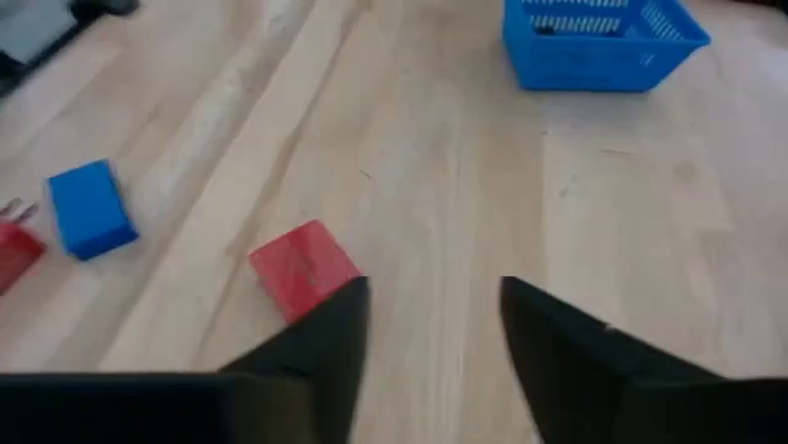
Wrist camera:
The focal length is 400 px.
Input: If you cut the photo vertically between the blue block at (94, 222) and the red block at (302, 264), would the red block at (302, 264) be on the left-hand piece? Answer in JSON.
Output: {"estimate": "no"}
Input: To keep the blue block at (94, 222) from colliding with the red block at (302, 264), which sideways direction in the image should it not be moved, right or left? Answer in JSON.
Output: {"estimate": "right"}
